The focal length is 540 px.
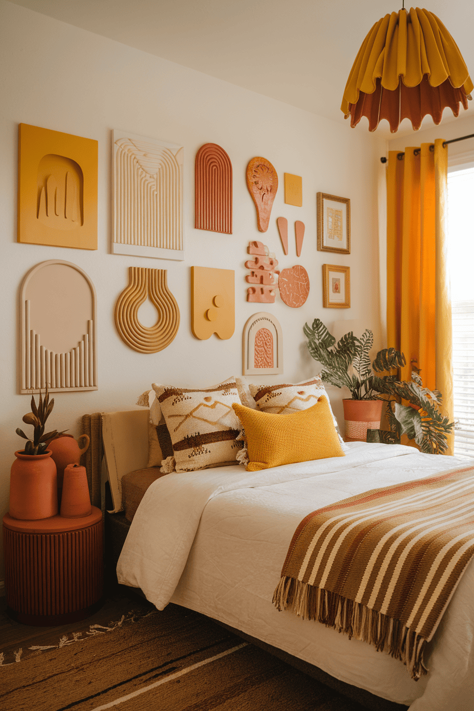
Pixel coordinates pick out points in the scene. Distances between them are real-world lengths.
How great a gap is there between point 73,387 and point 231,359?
1030mm

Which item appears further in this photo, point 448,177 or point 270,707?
point 448,177

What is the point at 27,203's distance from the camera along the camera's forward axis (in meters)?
2.58

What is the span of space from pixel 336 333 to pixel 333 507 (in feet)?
7.40

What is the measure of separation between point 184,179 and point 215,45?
716 millimetres

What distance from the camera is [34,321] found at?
8.59 ft

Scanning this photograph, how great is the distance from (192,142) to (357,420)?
2050mm

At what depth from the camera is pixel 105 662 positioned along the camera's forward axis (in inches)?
77.6

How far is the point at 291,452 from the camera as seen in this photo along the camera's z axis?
2477mm

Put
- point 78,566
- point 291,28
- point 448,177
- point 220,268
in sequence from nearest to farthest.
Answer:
point 78,566 → point 291,28 → point 220,268 → point 448,177

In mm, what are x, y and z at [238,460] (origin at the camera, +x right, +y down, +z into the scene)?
(9, 484, 2512)

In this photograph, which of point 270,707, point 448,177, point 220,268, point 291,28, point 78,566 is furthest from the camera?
point 448,177

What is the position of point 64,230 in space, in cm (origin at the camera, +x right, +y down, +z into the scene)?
(-86, -62, 270)

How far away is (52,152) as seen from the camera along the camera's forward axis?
2.65m

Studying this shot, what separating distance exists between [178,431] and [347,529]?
1078 millimetres

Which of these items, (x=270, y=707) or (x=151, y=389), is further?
(x=151, y=389)

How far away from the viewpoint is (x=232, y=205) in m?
3.39

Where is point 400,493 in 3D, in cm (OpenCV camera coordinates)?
(61, 51, 202)

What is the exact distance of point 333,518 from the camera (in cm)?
169

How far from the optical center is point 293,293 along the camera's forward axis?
3719mm

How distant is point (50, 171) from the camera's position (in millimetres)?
2674

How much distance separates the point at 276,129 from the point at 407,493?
2625 mm
